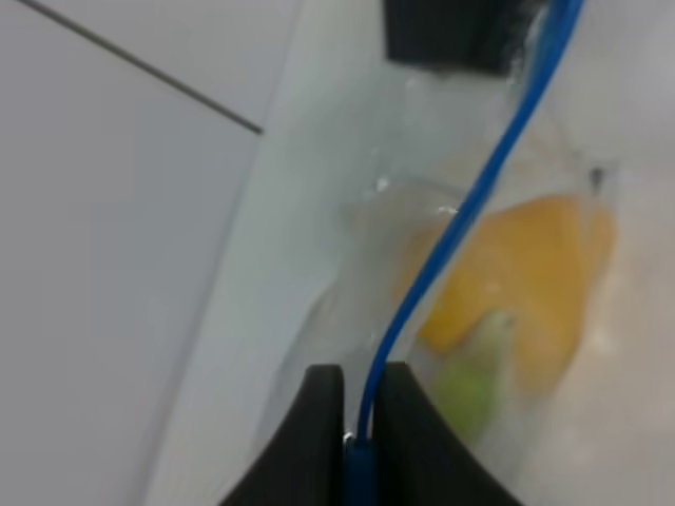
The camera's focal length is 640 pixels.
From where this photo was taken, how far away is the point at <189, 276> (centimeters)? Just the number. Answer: 47.6
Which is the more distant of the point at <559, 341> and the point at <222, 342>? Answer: point at <222, 342>
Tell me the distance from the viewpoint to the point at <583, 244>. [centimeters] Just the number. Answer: 32.2
